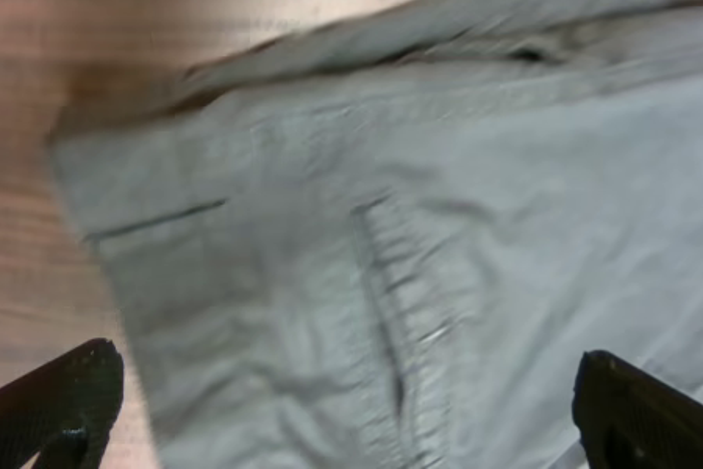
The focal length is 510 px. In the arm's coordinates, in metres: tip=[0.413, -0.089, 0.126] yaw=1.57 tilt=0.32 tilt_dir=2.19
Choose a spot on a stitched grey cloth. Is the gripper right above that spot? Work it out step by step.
Stitched grey cloth: at (511, 177)
Spot straight below the gripper: (267, 186)
Offset right in the picture ≈ 0.119 m
Offset up in the picture ≈ -0.002 m
Picture right, in the arm's axes = (cos(yaw), sin(yaw)) = (cos(1.57), sin(1.57)) = (0.001, 1.000)
Picture up, in the arm's axes = (-sin(yaw), cos(yaw)) = (-1.000, 0.001)
Move = offset right · picture right + offset up · picture up = 0.119 · (0.001, 1.000) + (-0.002) · (-1.000, 0.001) = (0.002, 0.119) m
Goal = tip + move = (0.413, -0.089) + (0.002, 0.119) = (0.415, 0.030) m
Distance to move = √(0.002² + 0.119²) = 0.119 m
Lined up (within 0.02 m)? 0.119 ≥ 0.02, so no
